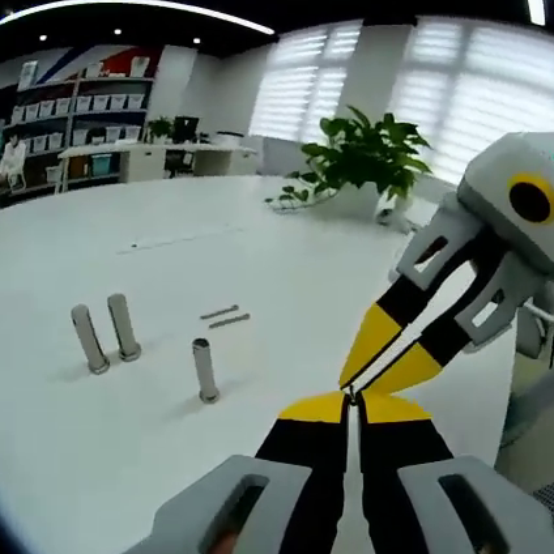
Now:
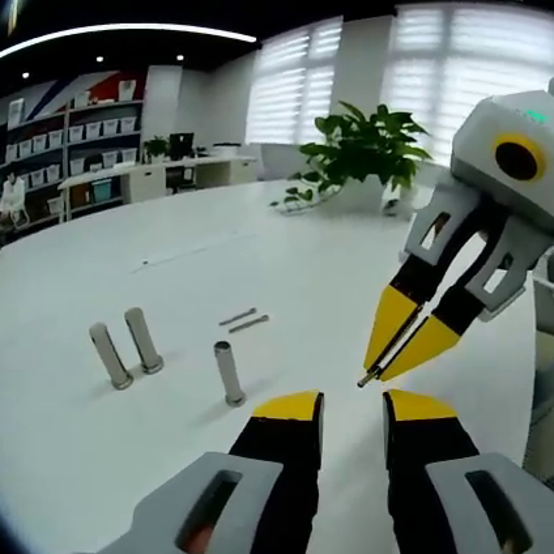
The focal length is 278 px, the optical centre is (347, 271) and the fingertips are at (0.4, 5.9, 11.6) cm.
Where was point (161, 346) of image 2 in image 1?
[140, 334]
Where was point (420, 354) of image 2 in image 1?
[400, 381]
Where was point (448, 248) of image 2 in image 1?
[440, 274]
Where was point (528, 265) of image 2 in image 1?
[518, 303]
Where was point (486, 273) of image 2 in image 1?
[476, 307]
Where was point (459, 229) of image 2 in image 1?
[454, 256]
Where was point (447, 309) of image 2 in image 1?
[433, 337]
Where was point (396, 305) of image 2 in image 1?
[380, 325]
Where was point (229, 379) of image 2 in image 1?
[204, 376]
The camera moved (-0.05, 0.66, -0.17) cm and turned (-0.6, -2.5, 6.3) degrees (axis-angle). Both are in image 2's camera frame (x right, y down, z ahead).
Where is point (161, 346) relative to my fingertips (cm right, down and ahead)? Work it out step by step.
Same point in image 1: (140, 334)
Lens distortion: too large to triangulate
Depth by eye ~ 24.1 cm
Right of the camera ~ -20.0 cm
Down from the camera ~ 8.1 cm
Offset = (right, down, depth) - fingertips = (-20.0, 8.1, 24.1) - (0.4, 5.9, 11.6) = (-20.4, 2.2, 12.5) cm
Would closing now pinch that exact spot? no
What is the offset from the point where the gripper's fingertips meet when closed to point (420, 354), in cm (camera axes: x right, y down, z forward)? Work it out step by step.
Same point in image 1: (400, 381)
Lens distortion: too large to triangulate
Depth by eye ~ 13.6 cm
Right of the camera ~ 3.7 cm
Down from the camera ~ 4.3 cm
Offset = (right, down, depth) - fingertips = (3.7, 4.3, 13.6) - (0.4, 5.9, 11.6) = (3.3, -1.6, 2.0) cm
Would closing now pinch that exact spot? no
